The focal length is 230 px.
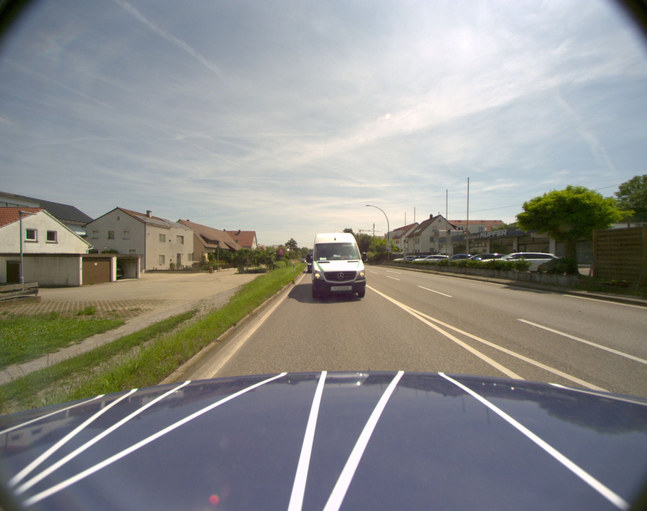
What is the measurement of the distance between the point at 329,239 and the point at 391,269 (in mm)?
19377

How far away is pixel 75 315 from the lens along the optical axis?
8.45 meters

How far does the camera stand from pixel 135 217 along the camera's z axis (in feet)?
108

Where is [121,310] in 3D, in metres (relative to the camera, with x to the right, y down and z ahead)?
(-8.29, 2.14, 9.25)

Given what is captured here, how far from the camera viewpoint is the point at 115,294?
45.4ft

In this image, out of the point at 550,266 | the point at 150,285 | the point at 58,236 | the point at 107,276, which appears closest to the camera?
the point at 550,266

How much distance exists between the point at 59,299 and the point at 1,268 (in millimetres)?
10852

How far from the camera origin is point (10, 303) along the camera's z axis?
9804mm

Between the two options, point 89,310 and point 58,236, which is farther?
point 58,236

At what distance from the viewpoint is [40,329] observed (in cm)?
651

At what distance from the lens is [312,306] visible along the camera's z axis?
769 centimetres

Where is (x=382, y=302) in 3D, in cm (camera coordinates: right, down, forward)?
(208, 158, 820)

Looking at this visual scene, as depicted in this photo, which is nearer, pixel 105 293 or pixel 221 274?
pixel 105 293

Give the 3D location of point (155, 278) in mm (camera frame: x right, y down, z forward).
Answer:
(-19244, 2309, 25905)

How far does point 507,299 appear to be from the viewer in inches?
316

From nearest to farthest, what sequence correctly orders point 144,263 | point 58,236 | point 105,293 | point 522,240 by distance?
point 105,293, point 58,236, point 522,240, point 144,263

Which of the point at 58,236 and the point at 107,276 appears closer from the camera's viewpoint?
the point at 107,276

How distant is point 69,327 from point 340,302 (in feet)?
26.6

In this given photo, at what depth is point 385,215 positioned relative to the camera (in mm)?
36049

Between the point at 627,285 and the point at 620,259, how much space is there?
0.85 metres

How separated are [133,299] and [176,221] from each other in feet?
143

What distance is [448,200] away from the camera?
65.6ft

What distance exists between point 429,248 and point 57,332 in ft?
198
